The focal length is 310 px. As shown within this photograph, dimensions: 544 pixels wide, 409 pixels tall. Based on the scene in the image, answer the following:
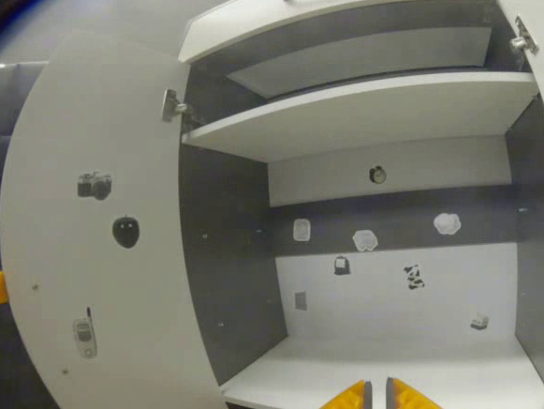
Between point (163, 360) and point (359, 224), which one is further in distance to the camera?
point (359, 224)

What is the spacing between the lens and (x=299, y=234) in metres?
0.652

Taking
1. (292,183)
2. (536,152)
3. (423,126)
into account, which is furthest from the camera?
(292,183)

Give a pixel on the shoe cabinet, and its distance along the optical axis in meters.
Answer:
(372, 290), 0.575 meters

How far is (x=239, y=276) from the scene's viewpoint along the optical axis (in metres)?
0.574

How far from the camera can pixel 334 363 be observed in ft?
1.651

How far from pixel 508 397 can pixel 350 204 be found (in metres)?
0.499

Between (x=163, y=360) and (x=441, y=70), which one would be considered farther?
(x=441, y=70)

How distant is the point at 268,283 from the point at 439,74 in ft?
1.837

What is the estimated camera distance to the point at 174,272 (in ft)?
1.430

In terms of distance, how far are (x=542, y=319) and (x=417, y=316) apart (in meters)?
0.282

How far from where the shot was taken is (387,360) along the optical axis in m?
0.467

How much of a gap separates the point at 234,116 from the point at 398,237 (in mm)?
399

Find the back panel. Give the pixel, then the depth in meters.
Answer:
[409,275], 0.538 meters

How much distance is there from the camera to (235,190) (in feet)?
1.989

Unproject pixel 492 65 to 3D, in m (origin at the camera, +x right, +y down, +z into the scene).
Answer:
(0.377, -0.338, 0.410)

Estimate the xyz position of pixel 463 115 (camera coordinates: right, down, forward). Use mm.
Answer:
(279, -174, 384)

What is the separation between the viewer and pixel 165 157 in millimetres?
454

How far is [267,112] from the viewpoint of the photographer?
1.348 ft
